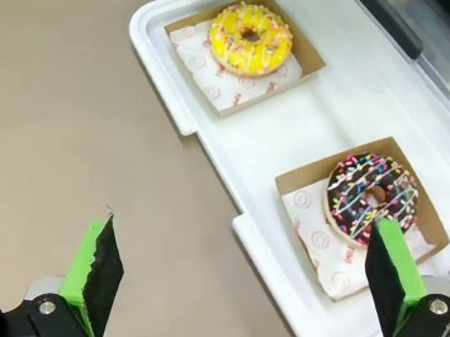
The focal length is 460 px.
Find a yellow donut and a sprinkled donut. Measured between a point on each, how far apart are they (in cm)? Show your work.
Yellow donut: pixel (251, 39), depth ≈ 51.9 cm
Sprinkled donut: pixel (369, 185), depth ≈ 42.5 cm
Difference across the image ≈ 18.8 cm
Depth difference = 51.9 − 42.5 = 9.4 cm
Straight-line distance = √(difference across the image² + depth difference²) = √(18.8² + 9.4²) = 21.0 cm
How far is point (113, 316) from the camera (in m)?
0.376
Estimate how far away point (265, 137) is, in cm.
48.3
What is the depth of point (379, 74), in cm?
54.7
